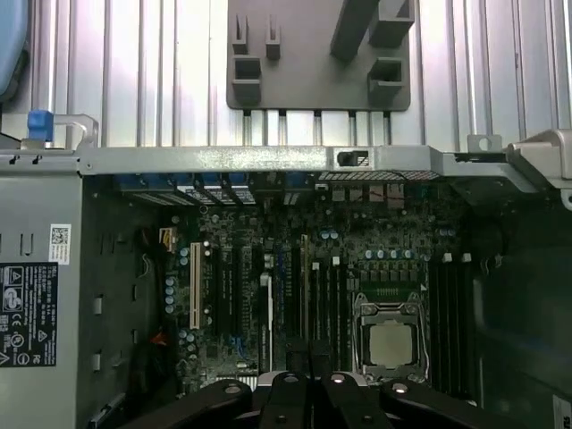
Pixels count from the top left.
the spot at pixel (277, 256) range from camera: 36.9 cm
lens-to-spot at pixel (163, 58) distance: 40.3 cm
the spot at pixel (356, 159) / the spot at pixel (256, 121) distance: 20.2 cm
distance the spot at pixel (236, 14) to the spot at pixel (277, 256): 26.3 cm
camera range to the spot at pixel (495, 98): 40.8 cm
